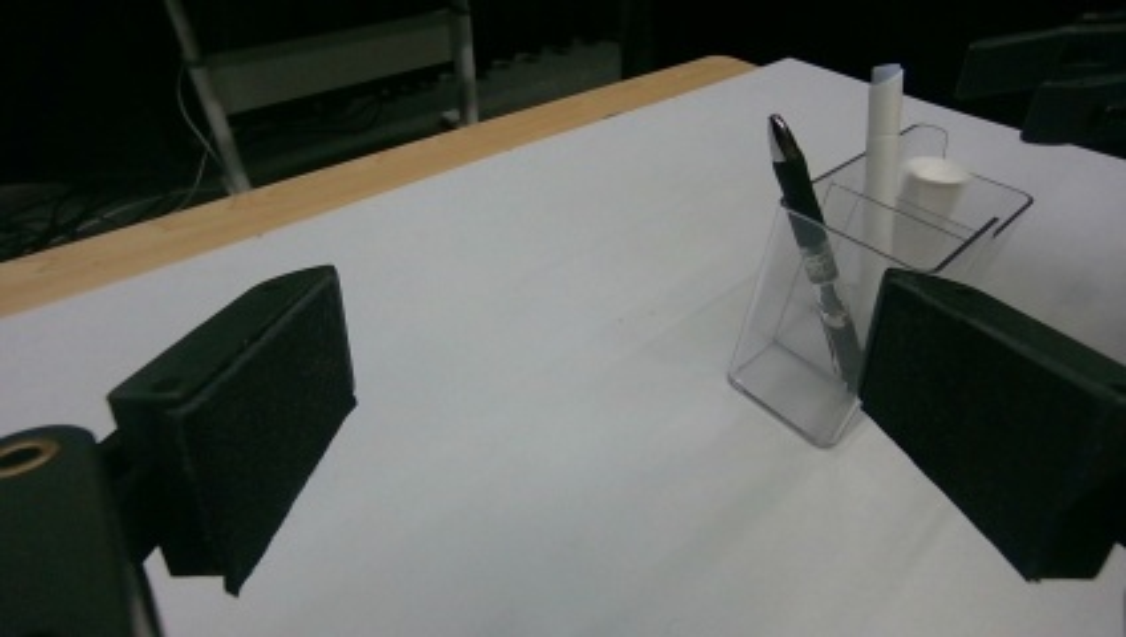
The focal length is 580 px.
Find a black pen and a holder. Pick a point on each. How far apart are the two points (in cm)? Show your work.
Black pen: at (800, 197), depth ~ 22.1 cm
Holder: at (936, 232), depth ~ 23.5 cm
Offset across the image ~ 6.2 cm
Depth offset = 23.5 - 22.1 = 1.4 cm
Total distance = sqrt(offset across the image**2 + depth offset**2) = sqrt(6.2**2 + 1.4**2) = 6.4 cm
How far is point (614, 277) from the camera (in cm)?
35.7
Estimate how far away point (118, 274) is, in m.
0.379
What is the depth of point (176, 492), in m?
0.058
